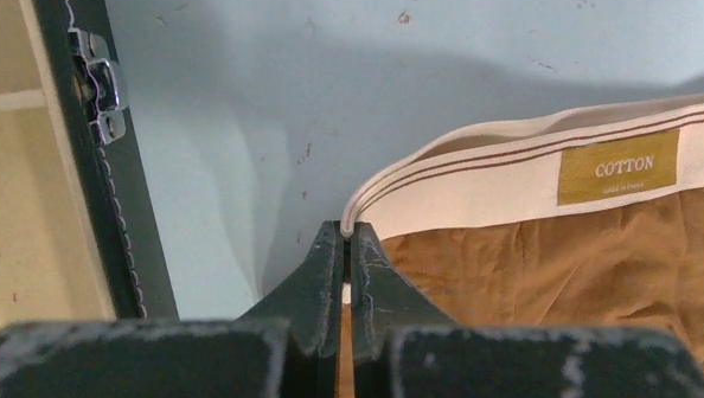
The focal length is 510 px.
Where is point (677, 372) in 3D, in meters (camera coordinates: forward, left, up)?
(0.033, -0.021, -0.011)

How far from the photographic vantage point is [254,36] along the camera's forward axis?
0.167 m

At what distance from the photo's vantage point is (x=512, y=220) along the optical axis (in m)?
0.203

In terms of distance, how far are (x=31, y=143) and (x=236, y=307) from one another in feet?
0.280

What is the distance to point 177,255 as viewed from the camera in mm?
177

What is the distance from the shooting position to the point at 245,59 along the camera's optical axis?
0.168 meters

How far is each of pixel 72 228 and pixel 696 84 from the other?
24.8 cm

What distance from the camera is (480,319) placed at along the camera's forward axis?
0.208m

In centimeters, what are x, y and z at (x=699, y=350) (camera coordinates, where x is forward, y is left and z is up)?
(24.5, -16.7, -7.2)

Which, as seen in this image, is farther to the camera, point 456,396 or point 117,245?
point 117,245

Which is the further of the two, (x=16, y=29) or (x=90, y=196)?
(x=16, y=29)

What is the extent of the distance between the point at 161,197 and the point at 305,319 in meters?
0.107

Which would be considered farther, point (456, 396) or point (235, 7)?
point (235, 7)

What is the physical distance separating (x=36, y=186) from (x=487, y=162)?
15.2cm

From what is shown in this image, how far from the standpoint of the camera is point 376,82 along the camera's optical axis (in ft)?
0.590

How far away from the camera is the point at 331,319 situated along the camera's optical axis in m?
0.085

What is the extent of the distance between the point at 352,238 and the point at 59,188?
0.097 m

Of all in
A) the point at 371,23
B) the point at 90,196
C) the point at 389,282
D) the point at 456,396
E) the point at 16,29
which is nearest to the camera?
the point at 456,396

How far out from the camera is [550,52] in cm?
19.3

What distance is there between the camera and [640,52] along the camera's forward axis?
0.202 m

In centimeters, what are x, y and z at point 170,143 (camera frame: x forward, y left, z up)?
(16.8, 6.0, 1.8)

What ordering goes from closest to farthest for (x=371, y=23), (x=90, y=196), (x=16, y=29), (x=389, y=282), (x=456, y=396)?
(x=456, y=396) < (x=389, y=282) < (x=90, y=196) < (x=16, y=29) < (x=371, y=23)

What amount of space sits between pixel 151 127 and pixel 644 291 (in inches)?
8.42
